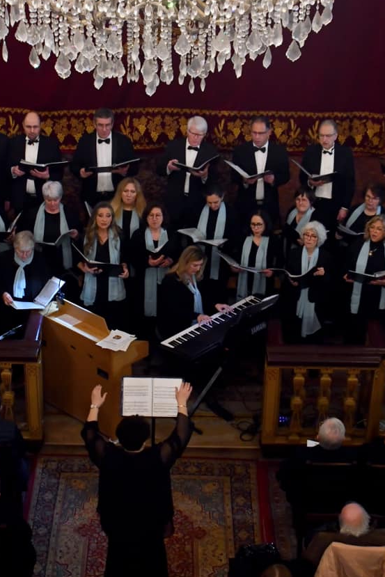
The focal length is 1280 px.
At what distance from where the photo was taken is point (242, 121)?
506 inches

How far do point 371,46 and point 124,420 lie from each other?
646cm

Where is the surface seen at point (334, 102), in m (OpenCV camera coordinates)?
(1.41, -1.85, 12.81)

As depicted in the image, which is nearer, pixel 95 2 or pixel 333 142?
pixel 95 2

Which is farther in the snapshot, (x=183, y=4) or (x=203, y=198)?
(x=203, y=198)

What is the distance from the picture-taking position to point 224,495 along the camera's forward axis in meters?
9.24

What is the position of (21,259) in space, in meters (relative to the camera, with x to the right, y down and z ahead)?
(-1.34, -0.22, 9.93)

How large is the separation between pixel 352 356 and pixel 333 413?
1.09 metres

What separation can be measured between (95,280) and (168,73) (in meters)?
3.08

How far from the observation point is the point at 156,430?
32.3 feet

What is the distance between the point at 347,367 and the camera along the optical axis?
30.0ft

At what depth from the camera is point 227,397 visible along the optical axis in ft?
34.1

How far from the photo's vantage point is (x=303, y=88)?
501 inches

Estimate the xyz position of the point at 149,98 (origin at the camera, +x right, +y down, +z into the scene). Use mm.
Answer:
(-427, -1868, 12605)

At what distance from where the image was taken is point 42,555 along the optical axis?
8552 mm

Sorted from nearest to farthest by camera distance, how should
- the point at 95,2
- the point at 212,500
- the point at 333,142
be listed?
the point at 95,2 < the point at 212,500 < the point at 333,142

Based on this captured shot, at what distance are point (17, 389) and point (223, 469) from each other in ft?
5.85

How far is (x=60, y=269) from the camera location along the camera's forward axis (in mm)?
10739

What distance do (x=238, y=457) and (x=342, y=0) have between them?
5.05 metres

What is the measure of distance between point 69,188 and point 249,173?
7.20ft

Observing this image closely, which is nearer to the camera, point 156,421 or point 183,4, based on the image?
point 183,4

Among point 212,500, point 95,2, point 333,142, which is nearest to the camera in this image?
point 95,2

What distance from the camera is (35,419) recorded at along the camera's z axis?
947 centimetres
